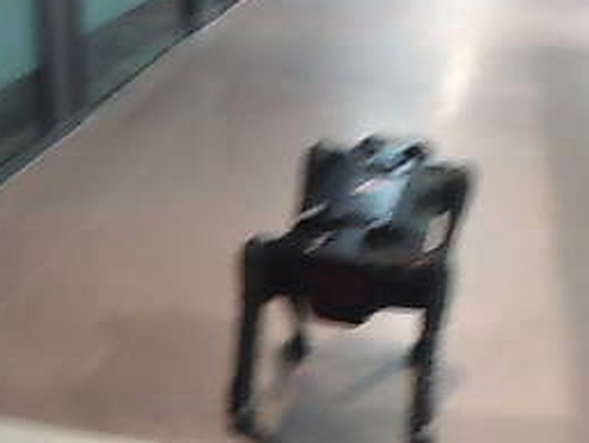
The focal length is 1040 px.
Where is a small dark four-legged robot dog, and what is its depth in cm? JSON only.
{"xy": [365, 249], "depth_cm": 154.9}
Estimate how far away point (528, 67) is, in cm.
464.8
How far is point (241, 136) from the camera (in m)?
3.579
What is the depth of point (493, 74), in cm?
452.8
